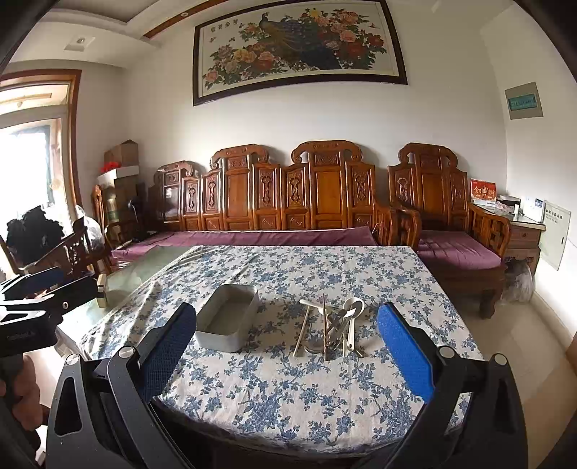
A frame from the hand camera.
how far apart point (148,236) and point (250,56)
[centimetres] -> It comes to 182.6 cm.
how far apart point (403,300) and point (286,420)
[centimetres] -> It comes to 44.5 cm.
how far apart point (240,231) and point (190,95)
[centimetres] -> It comes to 137.2 cm.
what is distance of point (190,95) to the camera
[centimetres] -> I'd estimate 156.0 cm.
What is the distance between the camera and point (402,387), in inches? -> Around 11.9 in.
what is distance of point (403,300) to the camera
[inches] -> Its depth is about 21.7 in.
